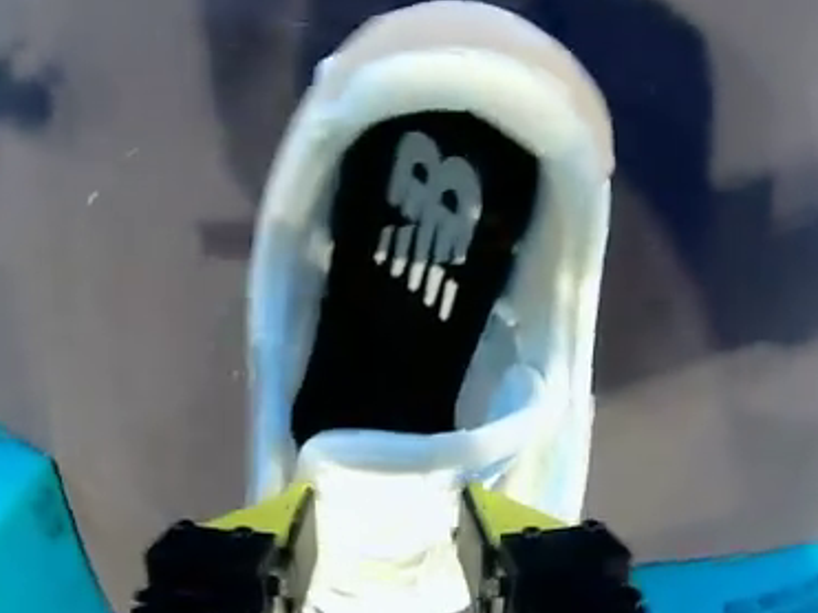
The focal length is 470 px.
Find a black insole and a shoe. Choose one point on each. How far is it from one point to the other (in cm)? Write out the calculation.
Black insole: at (435, 188), depth: about 14.0 cm
Shoe: at (426, 263), depth: about 15.1 cm
Offset across the image: about 2.2 cm
Depth offset = 15.1 - 14.0 = 1.1 cm
Straight-line distance = sqrt(offset across the image^2 + depth offset^2) = sqrt(2.2^2 + 1.1^2) = 2.5 cm
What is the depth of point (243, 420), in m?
0.227
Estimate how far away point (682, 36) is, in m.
0.146
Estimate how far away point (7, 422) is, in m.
0.247
